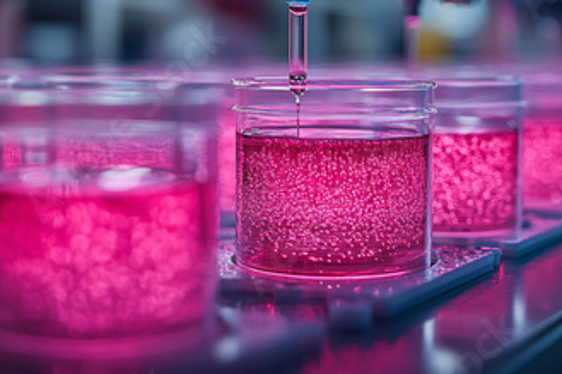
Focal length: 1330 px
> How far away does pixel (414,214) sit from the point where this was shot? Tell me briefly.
From where the picture was taken, pixel (414,214) is about 469mm away.
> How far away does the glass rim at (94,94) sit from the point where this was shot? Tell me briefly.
From where the picture was taken, the glass rim at (94,94) is about 388mm away.
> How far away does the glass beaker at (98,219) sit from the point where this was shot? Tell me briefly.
From where the picture was taken, the glass beaker at (98,219) is about 380mm away.
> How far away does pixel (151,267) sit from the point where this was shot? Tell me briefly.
From where the picture was taken, pixel (151,267) is about 387mm away.
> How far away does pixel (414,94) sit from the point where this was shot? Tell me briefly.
From where the picture was taken, pixel (414,94) is about 477mm away.
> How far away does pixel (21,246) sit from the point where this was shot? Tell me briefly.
From where the picture was taken, pixel (21,246) is about 383mm away.
